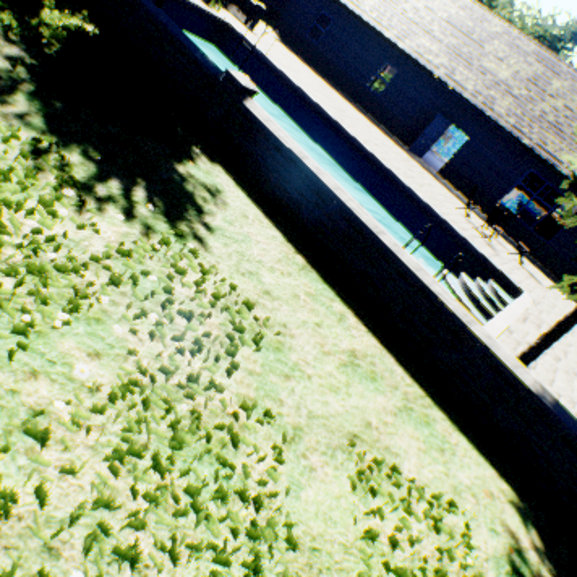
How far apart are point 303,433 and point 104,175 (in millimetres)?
3079

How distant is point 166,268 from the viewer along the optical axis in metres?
4.52

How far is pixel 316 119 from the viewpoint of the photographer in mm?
17995

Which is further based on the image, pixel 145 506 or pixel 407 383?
pixel 407 383

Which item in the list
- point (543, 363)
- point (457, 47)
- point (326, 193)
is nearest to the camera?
point (326, 193)

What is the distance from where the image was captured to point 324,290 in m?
6.43

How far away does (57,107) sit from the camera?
211 inches

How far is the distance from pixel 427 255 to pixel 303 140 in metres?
5.94

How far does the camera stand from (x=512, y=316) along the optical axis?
1193 centimetres

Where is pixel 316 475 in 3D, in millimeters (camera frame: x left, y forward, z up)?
(-189, 3909, -1334)

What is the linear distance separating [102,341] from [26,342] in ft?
1.70

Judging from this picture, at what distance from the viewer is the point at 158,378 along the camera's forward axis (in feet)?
11.6

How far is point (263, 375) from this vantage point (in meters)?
4.35

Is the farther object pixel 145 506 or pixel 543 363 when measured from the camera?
pixel 543 363

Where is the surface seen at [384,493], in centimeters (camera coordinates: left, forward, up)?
(-72, 421, -155)

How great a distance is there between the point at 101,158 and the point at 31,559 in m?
3.96

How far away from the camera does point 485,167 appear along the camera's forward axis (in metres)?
24.8

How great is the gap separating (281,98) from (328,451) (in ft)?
54.6

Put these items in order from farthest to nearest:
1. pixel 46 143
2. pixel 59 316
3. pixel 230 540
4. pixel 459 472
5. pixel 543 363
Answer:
pixel 543 363, pixel 459 472, pixel 46 143, pixel 59 316, pixel 230 540

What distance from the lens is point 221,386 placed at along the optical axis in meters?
3.90

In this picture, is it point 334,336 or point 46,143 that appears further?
point 334,336

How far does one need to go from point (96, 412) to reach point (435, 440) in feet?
12.0

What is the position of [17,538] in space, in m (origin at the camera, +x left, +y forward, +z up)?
(1.19, 2.29, -1.09)
